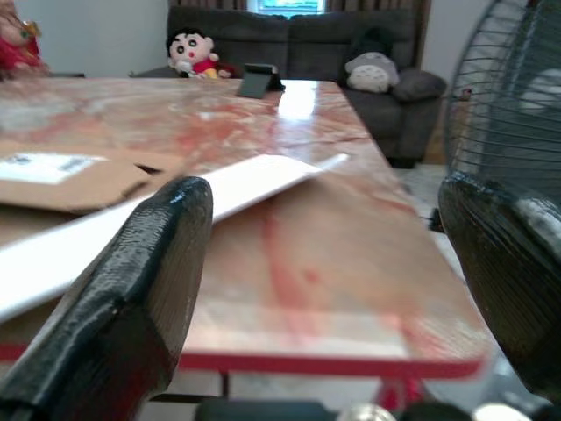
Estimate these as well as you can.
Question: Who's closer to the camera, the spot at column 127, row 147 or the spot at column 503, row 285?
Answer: The spot at column 503, row 285

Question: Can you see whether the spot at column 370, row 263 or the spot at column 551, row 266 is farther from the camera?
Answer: The spot at column 370, row 263

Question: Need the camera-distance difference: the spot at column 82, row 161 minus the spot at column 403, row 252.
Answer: 12.8 centimetres

